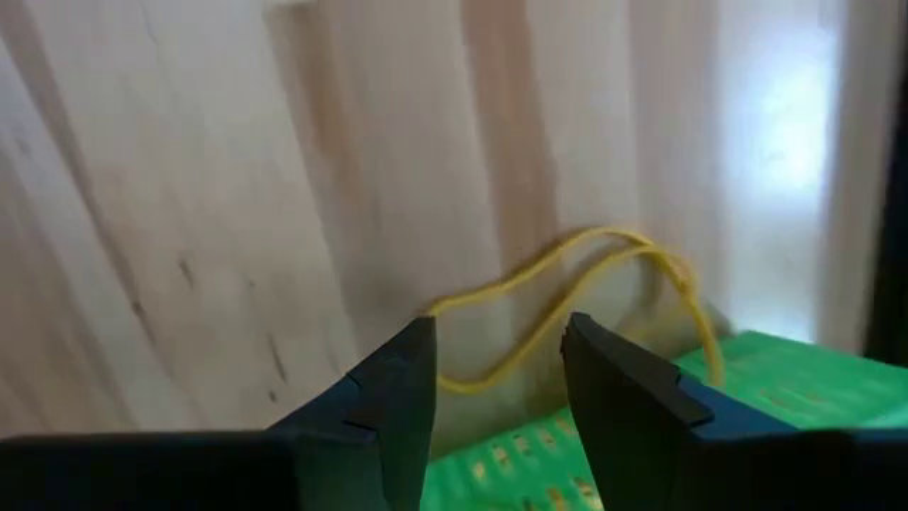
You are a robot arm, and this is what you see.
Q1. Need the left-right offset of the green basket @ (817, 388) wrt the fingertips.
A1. 0.080 meters right to line up with the green basket @ (817, 388).

